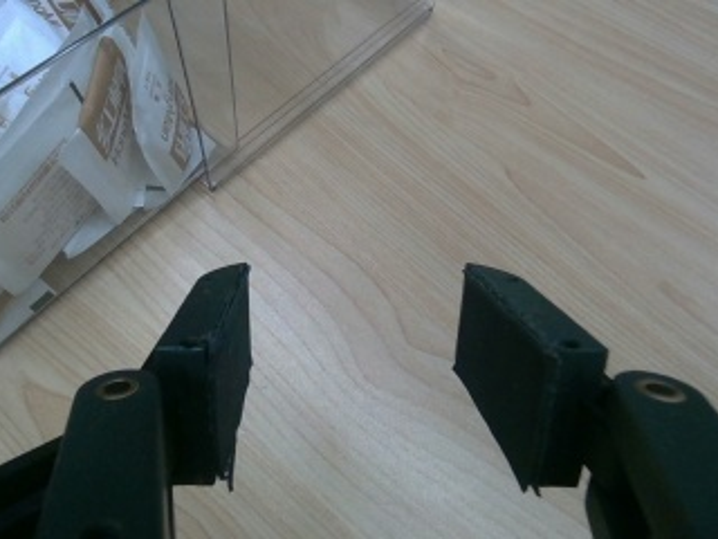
- How far from the camera would you say the point at (580,169) is? Answer in cm. A rough figure will do.
- 27 centimetres
- Determine whether the point at (330,201) is positioned at a distance of less than 20 centimetres from the camera. Write 1 for yes and 0 for no.
- 0
- Work out how far the point at (355,37) is from the camera's viewpoint. Answer in cm. A rough figure will do.
- 29 centimetres
- I need to know: is the point at (375,396) nearer the camera than the point at (544,306) is? Write 1 for yes and 0 for no.
- 0
